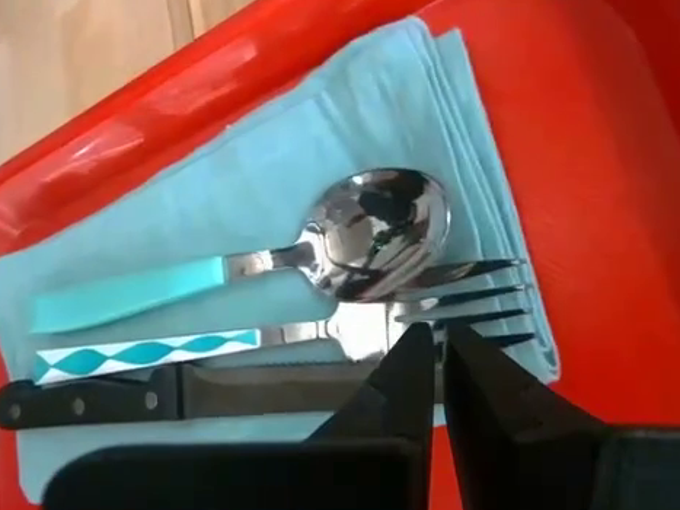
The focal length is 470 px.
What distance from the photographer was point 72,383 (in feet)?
0.672

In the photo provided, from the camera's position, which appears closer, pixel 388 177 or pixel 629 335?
pixel 629 335

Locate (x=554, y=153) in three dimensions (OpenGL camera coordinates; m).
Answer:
(0.062, 0.029, -0.131)

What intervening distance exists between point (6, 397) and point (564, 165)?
24.5cm

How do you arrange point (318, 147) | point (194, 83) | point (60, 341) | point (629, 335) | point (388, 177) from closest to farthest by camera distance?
1. point (629, 335)
2. point (388, 177)
3. point (318, 147)
4. point (194, 83)
5. point (60, 341)

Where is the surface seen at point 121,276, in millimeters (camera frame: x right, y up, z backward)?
(-89, -9, -203)

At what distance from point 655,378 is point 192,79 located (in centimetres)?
18.3

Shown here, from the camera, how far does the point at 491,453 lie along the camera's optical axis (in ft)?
0.208

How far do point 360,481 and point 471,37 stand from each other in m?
0.148

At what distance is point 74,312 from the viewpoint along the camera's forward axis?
21.1 centimetres

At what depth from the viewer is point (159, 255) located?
0.197 meters

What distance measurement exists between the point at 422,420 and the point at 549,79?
116 mm

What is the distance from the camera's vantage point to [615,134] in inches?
4.87

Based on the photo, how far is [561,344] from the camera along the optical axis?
4.88 inches

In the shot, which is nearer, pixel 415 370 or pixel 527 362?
pixel 415 370

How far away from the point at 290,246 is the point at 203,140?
2.69 inches

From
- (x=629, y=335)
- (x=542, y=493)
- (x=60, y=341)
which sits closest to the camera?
(x=542, y=493)

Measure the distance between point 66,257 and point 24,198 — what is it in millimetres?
42

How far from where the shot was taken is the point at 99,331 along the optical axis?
210mm

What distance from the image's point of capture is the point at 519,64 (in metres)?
0.139

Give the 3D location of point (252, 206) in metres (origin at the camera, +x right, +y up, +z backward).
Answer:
(-0.031, 0.018, -0.177)

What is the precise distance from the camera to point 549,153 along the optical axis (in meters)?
0.132

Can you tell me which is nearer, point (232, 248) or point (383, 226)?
point (383, 226)
